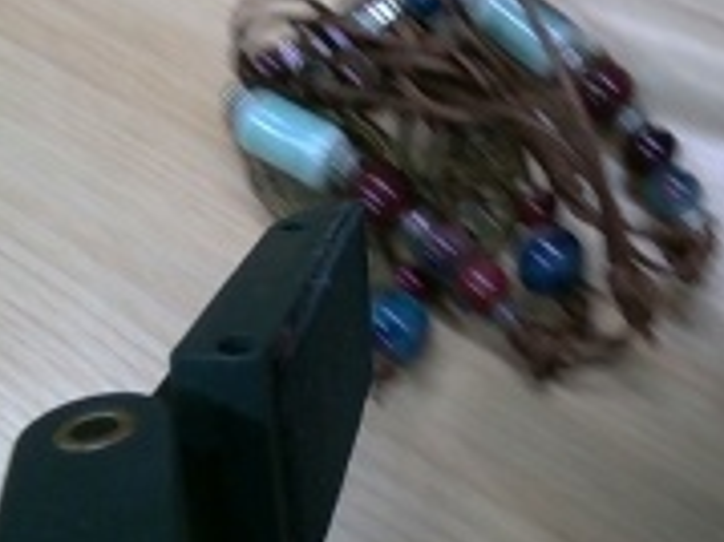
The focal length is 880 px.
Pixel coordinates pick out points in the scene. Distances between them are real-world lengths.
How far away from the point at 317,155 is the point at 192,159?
2.8cm

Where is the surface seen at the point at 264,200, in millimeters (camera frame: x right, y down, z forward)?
(-14, -11, 139)

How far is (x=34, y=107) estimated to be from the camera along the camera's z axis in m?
0.159

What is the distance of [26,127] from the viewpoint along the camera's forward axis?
158 mm

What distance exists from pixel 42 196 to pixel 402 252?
0.063 meters

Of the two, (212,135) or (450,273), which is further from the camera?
(212,135)

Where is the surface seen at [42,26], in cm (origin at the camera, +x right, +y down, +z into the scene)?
(-5.5, -4.3, 16.4)

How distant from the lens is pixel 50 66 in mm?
161

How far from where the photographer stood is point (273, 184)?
139mm

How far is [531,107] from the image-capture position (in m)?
0.124

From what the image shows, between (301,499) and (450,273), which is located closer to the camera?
(301,499)

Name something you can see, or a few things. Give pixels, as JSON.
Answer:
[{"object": "beaded bracelet", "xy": [463, 184]}]

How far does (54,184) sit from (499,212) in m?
0.074

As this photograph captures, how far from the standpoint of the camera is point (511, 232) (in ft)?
0.406

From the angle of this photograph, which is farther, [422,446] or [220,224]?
[220,224]

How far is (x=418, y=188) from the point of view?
5.02 inches

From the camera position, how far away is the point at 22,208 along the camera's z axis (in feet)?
0.501

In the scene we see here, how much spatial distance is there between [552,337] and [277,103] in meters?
0.053
